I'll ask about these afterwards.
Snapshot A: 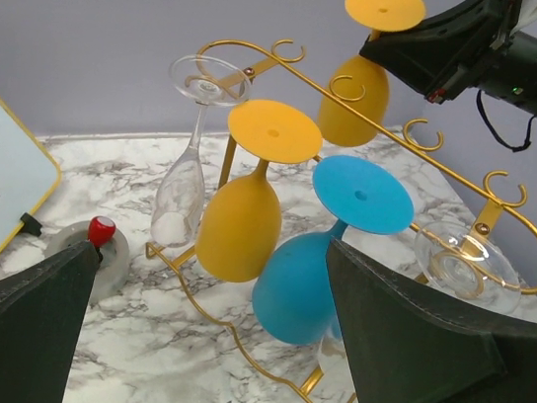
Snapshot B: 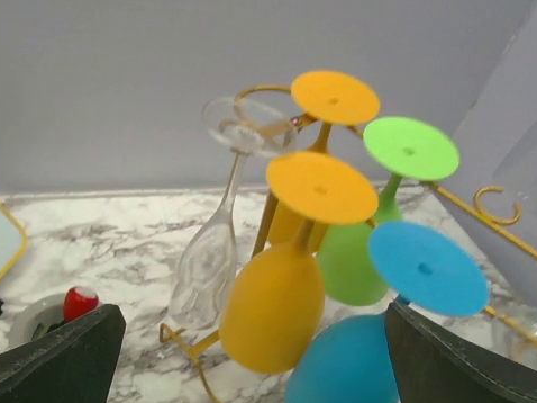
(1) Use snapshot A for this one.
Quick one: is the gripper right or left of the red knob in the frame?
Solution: right
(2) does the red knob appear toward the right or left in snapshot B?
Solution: left
